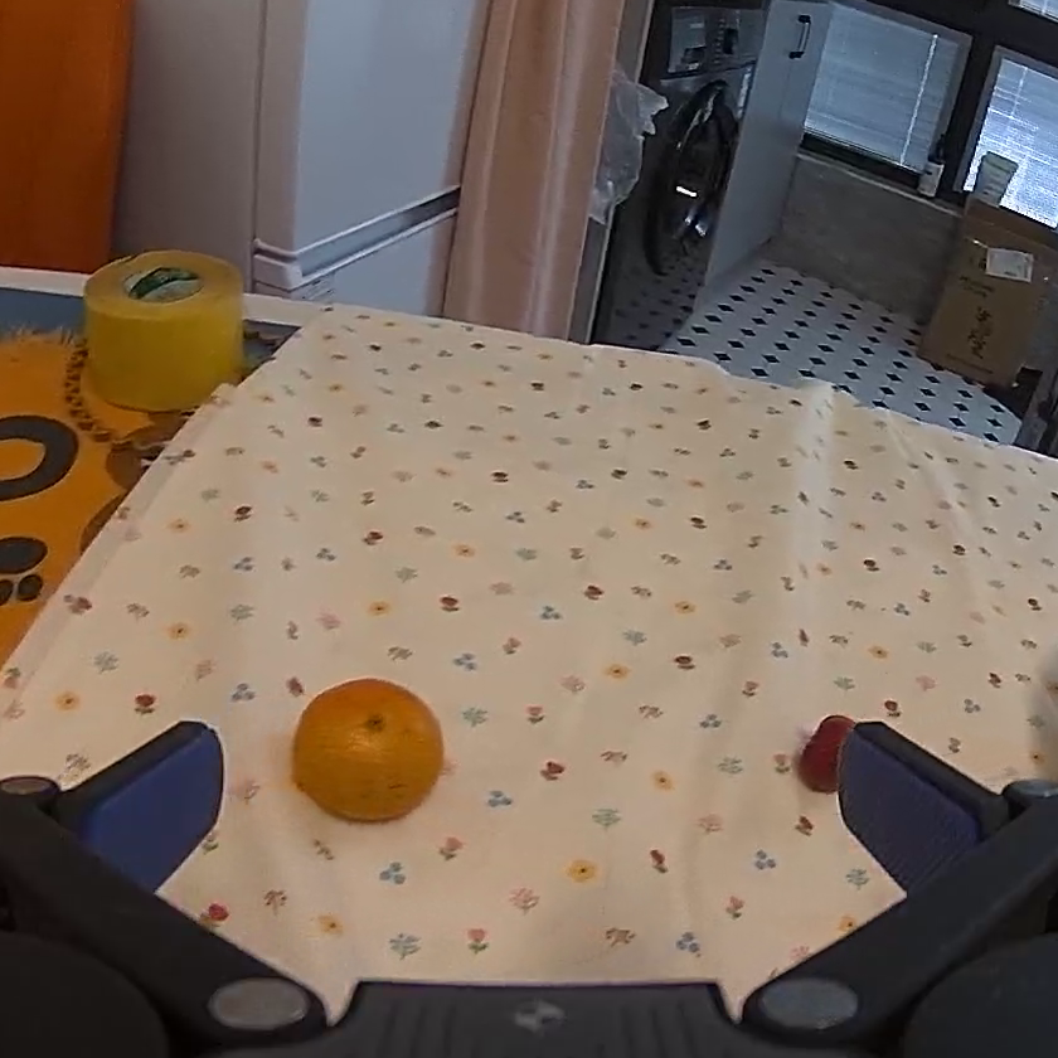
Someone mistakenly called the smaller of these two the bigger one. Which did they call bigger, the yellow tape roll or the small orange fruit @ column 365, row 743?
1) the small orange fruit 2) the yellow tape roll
1
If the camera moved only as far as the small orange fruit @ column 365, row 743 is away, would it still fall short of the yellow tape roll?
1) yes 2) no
1
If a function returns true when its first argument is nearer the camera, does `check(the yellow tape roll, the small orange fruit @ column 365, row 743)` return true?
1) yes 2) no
2
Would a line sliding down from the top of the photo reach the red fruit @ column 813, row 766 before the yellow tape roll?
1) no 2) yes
1
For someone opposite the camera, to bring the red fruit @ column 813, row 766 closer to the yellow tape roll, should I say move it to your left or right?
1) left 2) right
2
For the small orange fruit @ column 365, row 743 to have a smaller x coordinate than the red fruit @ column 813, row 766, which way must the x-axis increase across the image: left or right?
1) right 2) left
1
